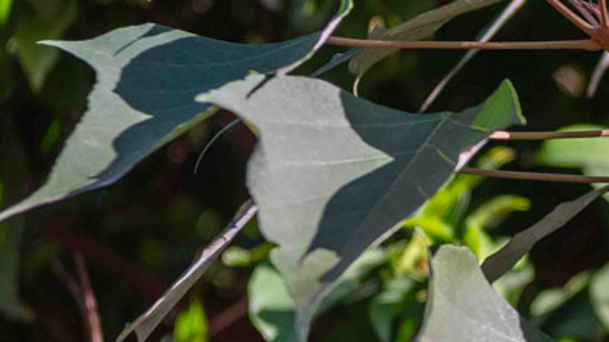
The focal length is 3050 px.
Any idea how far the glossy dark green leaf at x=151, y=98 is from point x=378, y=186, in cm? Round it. I'd say 7 centimeters.
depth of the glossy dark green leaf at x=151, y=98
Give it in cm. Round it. Depth: 84 centimeters.
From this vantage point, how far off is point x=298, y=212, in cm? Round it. That's 80 centimeters.
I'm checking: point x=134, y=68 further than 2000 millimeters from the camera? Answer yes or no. No
